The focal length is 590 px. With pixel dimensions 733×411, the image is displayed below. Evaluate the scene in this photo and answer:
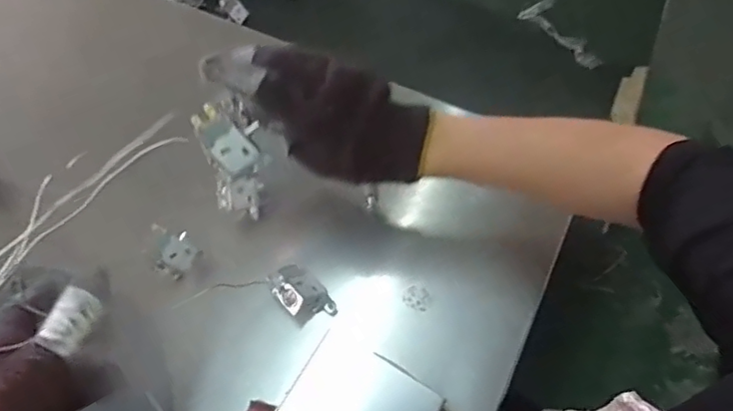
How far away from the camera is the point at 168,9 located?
742 mm

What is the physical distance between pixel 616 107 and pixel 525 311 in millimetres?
529

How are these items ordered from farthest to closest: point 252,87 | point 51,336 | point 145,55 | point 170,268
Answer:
point 145,55, point 170,268, point 252,87, point 51,336

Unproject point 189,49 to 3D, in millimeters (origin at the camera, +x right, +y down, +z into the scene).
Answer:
(-227, -200, 751)

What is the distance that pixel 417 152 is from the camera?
18.28 inches

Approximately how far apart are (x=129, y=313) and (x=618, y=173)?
468 mm

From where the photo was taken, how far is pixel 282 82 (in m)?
0.439

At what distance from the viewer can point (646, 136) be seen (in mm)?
434

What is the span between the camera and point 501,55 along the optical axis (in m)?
1.101

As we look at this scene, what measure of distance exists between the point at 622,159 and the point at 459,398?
300 mm

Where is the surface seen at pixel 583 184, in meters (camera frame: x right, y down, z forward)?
(0.172, -0.017, 0.464)

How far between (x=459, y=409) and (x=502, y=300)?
0.119 metres

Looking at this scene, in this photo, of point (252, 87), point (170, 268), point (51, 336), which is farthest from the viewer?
point (170, 268)

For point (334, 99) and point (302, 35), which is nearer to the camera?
point (334, 99)

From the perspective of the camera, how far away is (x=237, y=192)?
22.51 inches

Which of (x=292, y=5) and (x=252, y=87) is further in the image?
(x=292, y=5)

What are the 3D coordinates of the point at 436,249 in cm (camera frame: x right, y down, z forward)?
(7.5, 4.7, 62.4)

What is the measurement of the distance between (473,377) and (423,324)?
0.075m

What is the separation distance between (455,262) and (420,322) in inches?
3.04

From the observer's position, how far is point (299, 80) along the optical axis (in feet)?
1.446

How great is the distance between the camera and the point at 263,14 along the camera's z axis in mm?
1073

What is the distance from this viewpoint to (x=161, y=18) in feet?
2.443

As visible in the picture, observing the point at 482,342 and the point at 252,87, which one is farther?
the point at 482,342
